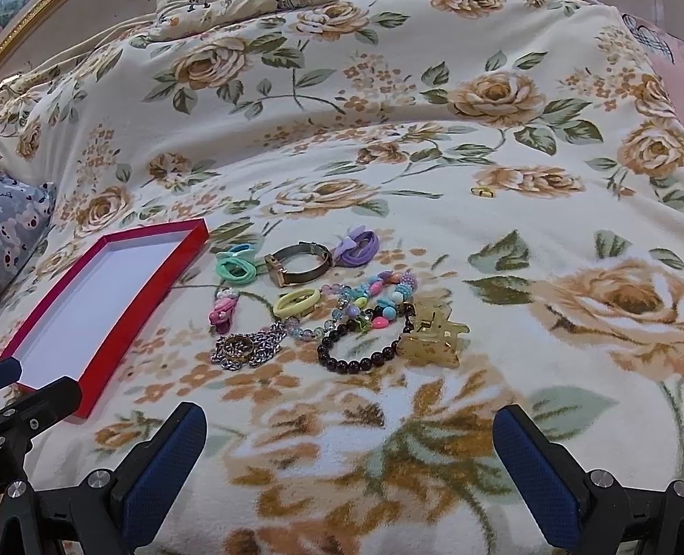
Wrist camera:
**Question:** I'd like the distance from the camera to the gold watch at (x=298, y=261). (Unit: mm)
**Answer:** 327 mm

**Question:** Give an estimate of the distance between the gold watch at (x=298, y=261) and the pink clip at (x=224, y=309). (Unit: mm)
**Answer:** 89 mm

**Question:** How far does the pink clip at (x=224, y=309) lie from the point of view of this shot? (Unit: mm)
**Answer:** 270 mm

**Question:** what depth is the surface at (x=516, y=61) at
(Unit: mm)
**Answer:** 501 mm

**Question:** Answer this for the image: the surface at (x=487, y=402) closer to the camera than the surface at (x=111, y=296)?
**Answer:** yes

